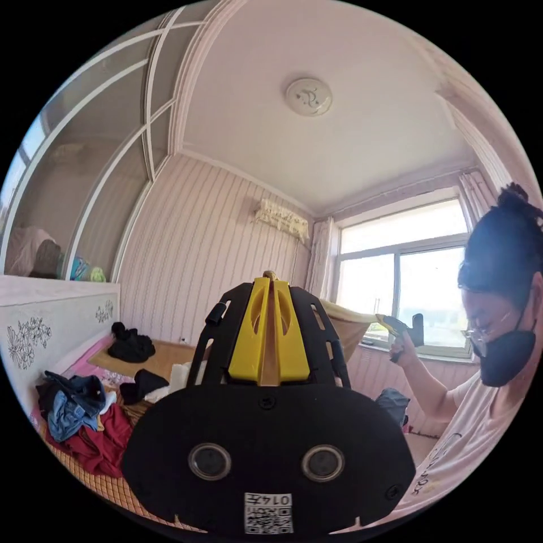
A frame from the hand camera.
What distance separates the point at 216,262 from the camera?
=> 1.91 m
What's the depth of the point at 279,142 in this frame?
=> 1.48 m
depth from camera for the point at 289,244
=> 2.51 m
From where this photo was taken, how far away is the point at 375,283?
=> 1.98 m
The point at 336,257 is it farther from camera than the point at 238,371?
=> yep
What depth does the camera see the point at 271,181 at?
=> 2.18 m
Next, the distance between the point at 271,181 and the point at 289,244.
=> 1.03 m
Between the point at 216,262 and the point at 279,142, how far is it?
=> 1.65 m
